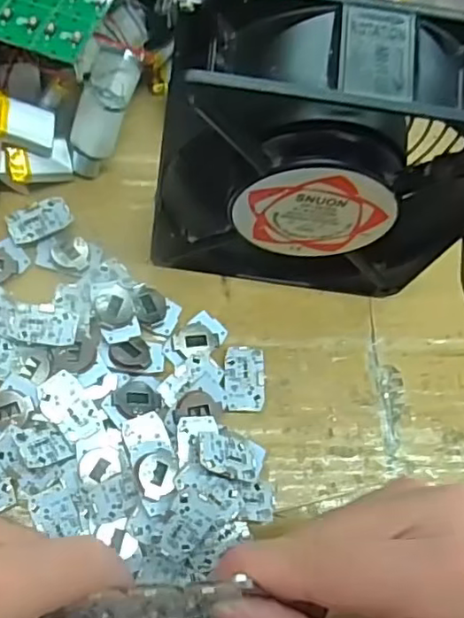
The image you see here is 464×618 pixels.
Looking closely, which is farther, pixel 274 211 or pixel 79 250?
pixel 79 250

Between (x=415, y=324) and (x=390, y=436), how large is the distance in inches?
2.30

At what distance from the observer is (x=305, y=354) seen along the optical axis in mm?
289

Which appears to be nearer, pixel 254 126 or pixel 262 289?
pixel 254 126

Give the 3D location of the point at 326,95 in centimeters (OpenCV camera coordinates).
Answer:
(2.6, -5.9, 18.9)

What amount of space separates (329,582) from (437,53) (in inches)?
6.34

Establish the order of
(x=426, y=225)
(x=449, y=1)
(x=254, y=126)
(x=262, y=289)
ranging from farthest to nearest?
(x=449, y=1), (x=262, y=289), (x=426, y=225), (x=254, y=126)

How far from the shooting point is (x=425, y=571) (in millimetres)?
153

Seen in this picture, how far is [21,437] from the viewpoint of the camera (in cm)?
22.9

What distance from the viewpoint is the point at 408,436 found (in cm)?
28.2

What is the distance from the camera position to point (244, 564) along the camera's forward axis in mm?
173

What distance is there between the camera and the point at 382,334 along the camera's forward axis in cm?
30.1

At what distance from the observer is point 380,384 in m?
0.289

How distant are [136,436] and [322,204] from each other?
0.116 meters

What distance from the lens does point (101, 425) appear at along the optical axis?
244 mm

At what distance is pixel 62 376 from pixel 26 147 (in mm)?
106

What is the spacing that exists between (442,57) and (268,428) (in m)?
0.151

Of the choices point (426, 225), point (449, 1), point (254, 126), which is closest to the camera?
point (254, 126)

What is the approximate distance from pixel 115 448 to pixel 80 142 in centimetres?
14.3

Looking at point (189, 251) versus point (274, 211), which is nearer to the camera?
point (274, 211)

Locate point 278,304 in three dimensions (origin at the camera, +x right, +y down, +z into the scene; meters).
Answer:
(0.022, -0.001, 0.299)

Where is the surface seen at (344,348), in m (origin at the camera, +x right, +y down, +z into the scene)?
(0.052, 0.020, 0.294)

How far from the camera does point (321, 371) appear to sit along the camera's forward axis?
0.287 meters
